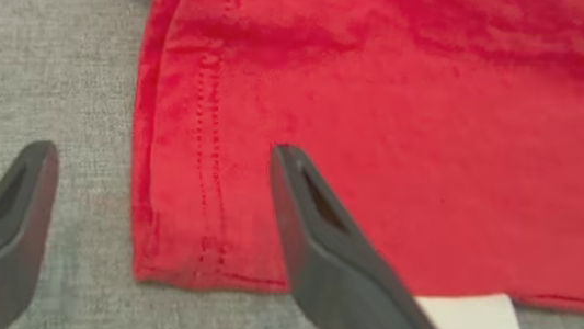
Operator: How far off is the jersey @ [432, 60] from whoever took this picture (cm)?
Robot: 17.5 cm
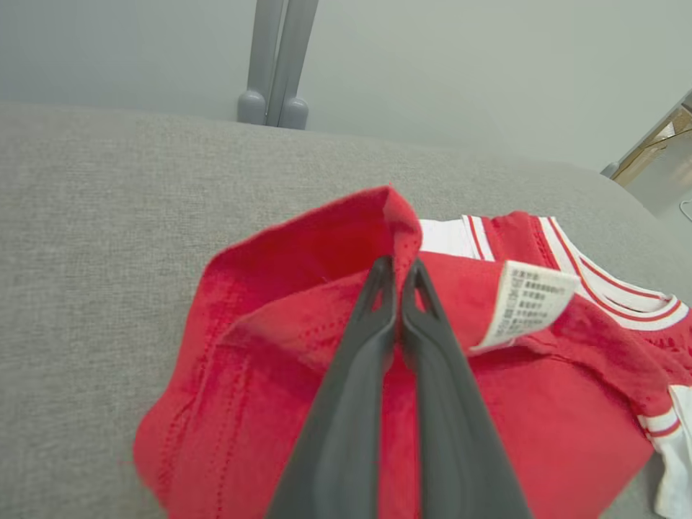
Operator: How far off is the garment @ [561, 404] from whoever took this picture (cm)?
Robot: 17.3 cm
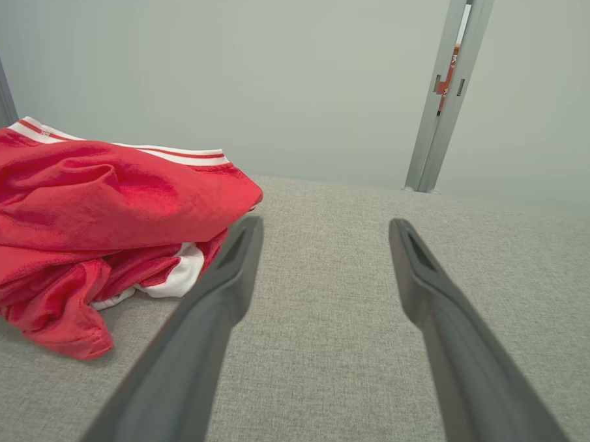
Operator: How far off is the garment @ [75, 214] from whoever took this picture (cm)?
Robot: 20.4 cm
